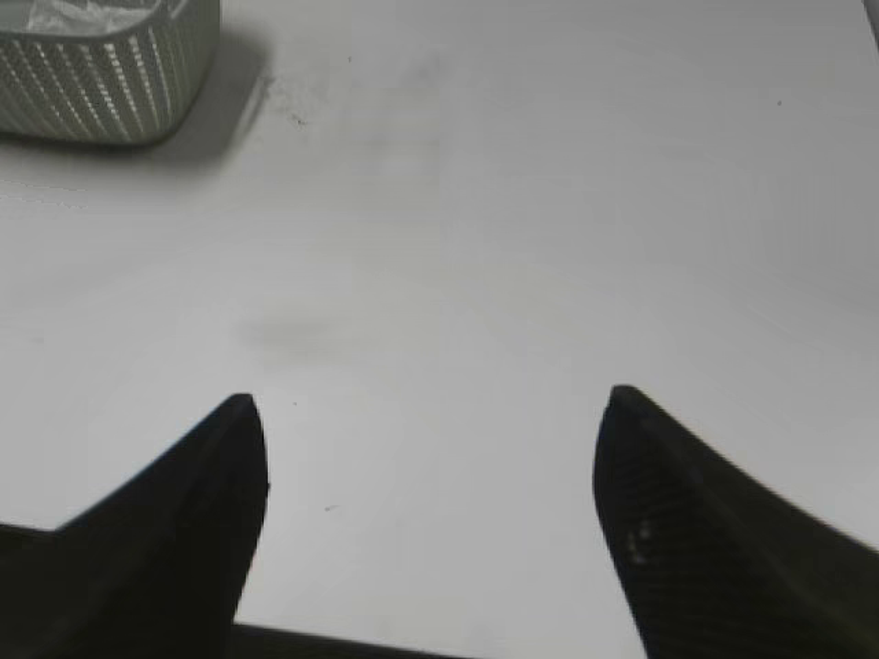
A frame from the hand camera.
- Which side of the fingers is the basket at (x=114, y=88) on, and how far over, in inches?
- Left 6.5 inches
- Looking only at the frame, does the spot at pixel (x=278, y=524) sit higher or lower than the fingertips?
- Lower
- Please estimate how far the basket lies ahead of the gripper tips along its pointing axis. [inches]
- 11.1 inches
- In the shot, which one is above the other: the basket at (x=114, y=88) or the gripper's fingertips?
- The basket at (x=114, y=88)
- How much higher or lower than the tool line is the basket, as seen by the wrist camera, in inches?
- Up 1.1 inches
